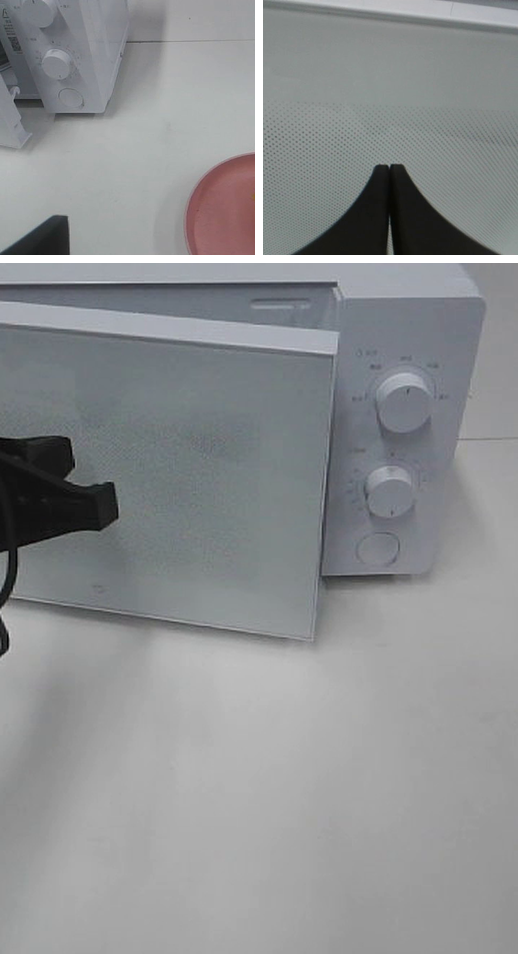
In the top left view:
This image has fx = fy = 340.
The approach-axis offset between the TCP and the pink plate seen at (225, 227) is 23 centimeters.
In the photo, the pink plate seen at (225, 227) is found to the right of the gripper.
